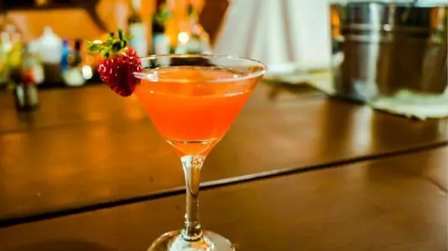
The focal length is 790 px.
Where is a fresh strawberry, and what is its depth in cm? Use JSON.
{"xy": [117, 64], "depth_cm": 63.1}
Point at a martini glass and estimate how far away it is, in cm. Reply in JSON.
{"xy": [192, 134], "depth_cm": 65.3}
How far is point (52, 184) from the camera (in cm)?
78.9
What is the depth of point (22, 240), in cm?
68.3
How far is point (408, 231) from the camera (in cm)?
69.0
